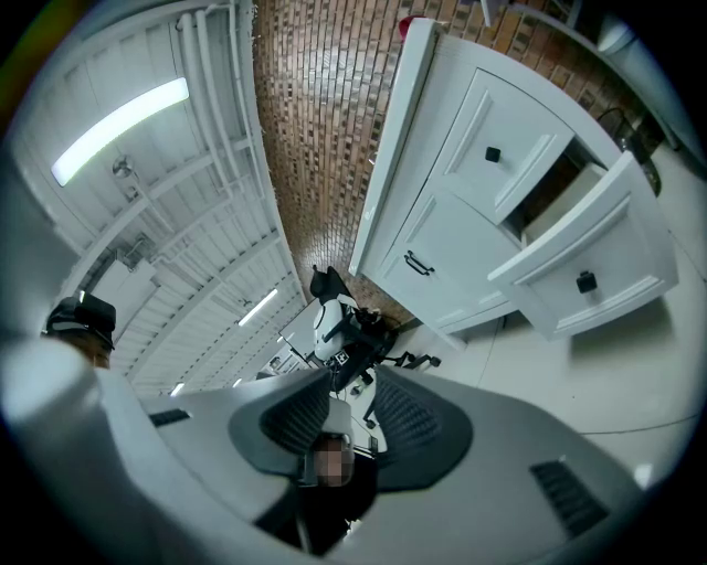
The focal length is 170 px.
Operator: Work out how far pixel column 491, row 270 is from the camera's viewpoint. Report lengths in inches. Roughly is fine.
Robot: 16 inches.
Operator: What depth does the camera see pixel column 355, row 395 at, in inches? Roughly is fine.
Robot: 66 inches.
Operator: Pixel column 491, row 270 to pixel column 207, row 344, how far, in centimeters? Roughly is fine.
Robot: 388 centimeters.
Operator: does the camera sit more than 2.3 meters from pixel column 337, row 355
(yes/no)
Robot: No.
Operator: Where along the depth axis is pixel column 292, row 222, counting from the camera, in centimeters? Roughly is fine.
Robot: 187 centimeters.
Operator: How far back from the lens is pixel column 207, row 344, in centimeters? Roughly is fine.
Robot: 236 centimeters.
